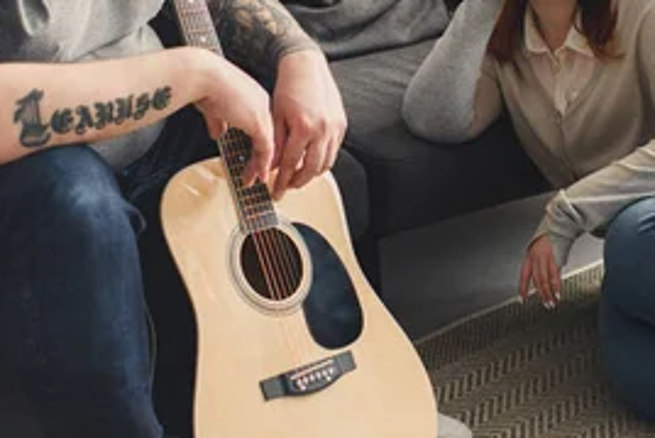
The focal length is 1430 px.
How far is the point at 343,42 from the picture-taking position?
256 centimetres

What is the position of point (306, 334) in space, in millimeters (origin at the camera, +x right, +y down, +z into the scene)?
(-24, 135, 1680)

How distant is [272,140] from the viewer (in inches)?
64.4

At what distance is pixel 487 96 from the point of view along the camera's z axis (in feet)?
7.07

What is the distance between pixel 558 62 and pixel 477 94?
14cm

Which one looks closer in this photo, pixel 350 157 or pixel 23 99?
pixel 23 99

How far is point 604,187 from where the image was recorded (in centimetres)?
193

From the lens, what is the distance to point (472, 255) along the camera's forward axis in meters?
2.54

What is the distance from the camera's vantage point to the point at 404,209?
211 cm

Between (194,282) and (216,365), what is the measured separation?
10 centimetres

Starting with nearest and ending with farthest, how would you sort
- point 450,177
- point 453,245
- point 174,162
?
point 174,162, point 450,177, point 453,245

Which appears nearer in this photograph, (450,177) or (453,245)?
(450,177)

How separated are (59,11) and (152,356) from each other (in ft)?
1.35

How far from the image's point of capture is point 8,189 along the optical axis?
4.87 feet

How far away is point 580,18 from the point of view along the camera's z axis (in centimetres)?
204

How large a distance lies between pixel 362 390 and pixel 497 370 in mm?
462

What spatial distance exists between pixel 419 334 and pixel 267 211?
62 cm

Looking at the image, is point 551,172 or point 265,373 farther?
point 551,172

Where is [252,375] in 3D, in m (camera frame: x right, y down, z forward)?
(-0.08, 0.18, 1.62)

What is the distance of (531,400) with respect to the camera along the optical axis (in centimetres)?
202

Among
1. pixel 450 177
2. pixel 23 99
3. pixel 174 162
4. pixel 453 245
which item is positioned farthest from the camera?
pixel 453 245

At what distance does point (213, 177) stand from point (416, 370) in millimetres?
348

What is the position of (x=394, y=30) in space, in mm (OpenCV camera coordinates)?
(124, -348, 2625)
